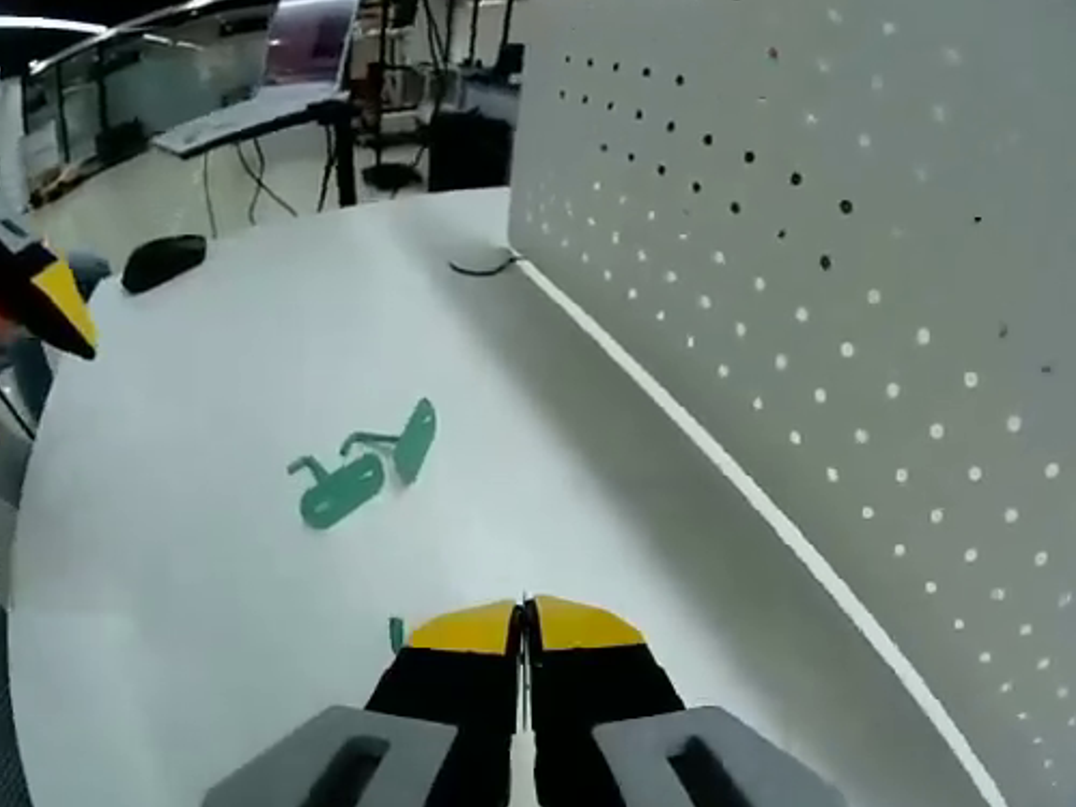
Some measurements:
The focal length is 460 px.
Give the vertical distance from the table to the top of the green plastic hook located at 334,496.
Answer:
2.4 cm
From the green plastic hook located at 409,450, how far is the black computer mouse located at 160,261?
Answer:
35.2 cm
